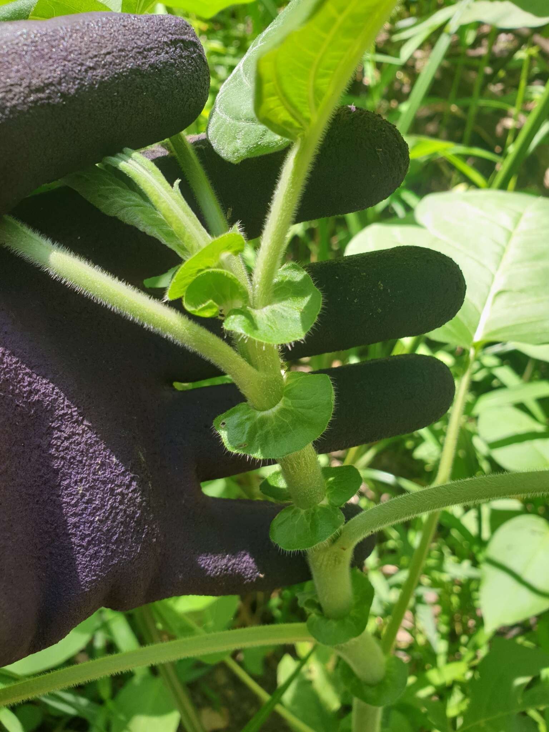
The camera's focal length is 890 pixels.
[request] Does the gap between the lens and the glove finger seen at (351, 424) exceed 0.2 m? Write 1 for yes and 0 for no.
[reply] 1
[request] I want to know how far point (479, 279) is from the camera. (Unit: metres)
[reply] Depth: 0.332 m.
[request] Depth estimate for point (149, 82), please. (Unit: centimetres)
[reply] 21.1 cm from the camera.
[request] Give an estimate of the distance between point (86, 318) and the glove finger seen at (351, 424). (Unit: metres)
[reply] roughly 0.082 m
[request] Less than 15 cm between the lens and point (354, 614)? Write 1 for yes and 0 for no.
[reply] 0
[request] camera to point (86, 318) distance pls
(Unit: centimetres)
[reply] 24.0 cm or so.
